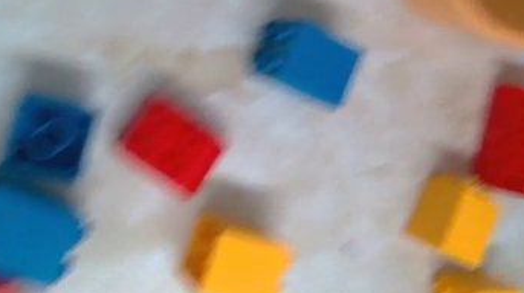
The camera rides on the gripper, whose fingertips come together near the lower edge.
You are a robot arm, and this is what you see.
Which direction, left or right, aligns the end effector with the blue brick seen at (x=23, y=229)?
left

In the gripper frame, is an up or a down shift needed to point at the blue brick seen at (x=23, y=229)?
down

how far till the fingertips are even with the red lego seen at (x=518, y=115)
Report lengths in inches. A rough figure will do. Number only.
9

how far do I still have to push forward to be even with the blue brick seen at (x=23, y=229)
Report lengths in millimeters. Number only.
113

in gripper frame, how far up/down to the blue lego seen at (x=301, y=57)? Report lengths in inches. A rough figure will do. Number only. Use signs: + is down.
+2

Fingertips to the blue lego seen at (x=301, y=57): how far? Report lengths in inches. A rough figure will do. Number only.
8

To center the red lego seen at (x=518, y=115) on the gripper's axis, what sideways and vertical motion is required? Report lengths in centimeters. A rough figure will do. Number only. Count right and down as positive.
(+15, +11)

